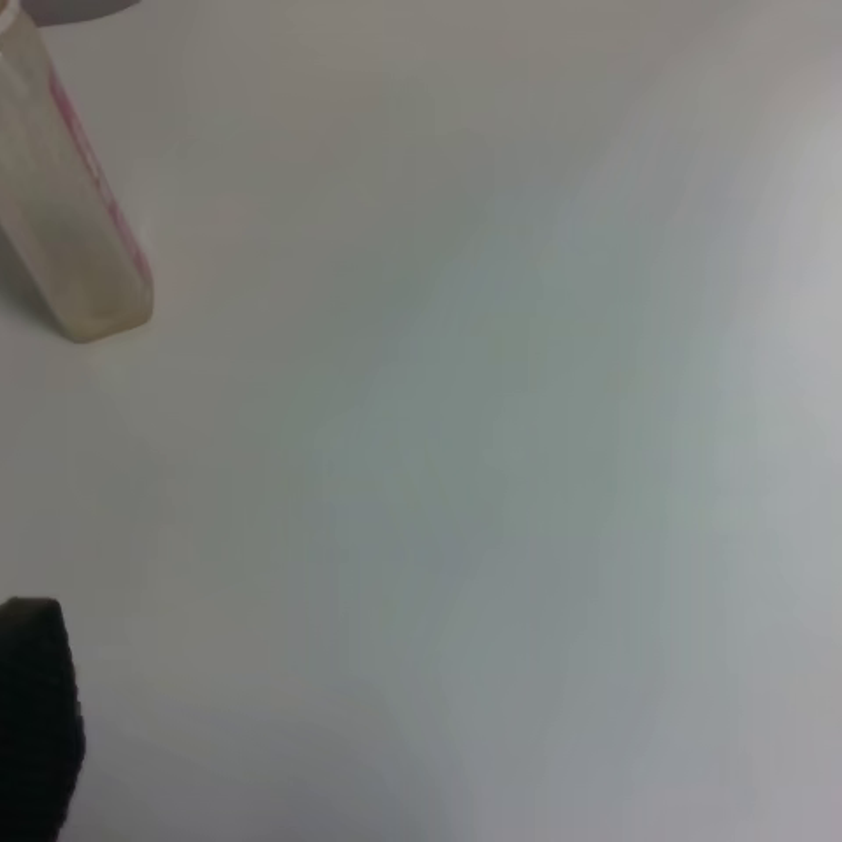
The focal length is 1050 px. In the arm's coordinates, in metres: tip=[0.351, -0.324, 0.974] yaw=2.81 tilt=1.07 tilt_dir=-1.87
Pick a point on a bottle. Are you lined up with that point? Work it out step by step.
Bottle: pixel (0, 104)
Spot straight below the gripper: below the image
Offset right in the image ≈ -0.169 m
Offset up in the image ≈ 0.251 m
Image right, in the arm's axes = (cos(yaw), sin(yaw)) = (cos(2.81), sin(2.81)) = (-0.946, 0.326)
Image up, in the arm's axes = (-sin(yaw), cos(yaw)) = (-0.326, -0.946)
Move = offset right * image right + offset up * image up = -0.169 * (-0.946, 0.326) + 0.251 * (-0.326, -0.946) = (0.078, -0.293) m
Goal = tip + move = (0.351, -0.324) + (0.078, -0.293) = (0.429, -0.617) m
Length of the move = sqrt(0.078^2 + (-0.293)^2) = 0.303 m
Lined up (within 0.02 m)? 0.303 >= 0.02, so no
